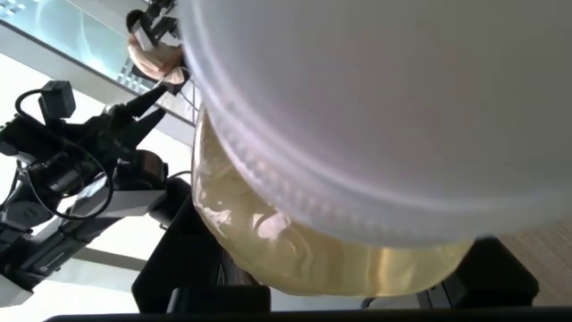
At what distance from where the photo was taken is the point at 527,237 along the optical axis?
283 millimetres

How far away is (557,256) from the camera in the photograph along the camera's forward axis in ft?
0.86

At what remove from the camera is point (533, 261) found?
27.3 cm

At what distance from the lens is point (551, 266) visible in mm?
262
